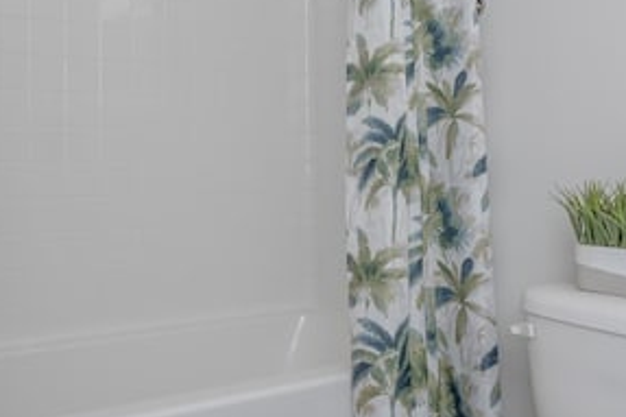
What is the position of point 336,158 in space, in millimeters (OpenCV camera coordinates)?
(97, -197, 2748)

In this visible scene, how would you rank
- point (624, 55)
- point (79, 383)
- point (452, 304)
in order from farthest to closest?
point (79, 383) → point (452, 304) → point (624, 55)

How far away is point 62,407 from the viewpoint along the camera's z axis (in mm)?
2271

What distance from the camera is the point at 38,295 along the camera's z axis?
231 centimetres

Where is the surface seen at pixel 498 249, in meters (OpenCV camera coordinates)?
(0.53, 0.12, 2.01)

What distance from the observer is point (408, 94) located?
185 cm

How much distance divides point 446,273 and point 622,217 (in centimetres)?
58

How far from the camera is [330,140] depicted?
9.08 ft

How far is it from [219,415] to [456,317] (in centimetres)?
68

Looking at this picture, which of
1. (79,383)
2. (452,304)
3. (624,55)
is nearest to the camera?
(624,55)

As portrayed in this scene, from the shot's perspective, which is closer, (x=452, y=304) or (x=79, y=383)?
(x=452, y=304)

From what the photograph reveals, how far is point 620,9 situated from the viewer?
1.63 meters

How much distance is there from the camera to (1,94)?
225cm

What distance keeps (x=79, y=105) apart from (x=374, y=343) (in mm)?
1267

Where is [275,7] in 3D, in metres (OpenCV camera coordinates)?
(-0.14, -0.78, 2.74)

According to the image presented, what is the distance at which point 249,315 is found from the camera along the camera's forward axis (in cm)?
267

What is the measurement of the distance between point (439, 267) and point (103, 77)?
1297 millimetres

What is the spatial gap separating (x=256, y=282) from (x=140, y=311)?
0.45 m

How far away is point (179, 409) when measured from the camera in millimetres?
1646

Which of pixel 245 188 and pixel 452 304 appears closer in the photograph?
pixel 452 304

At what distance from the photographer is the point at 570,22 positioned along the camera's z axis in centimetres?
175

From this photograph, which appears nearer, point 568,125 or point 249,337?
point 568,125

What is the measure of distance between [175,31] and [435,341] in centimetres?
142
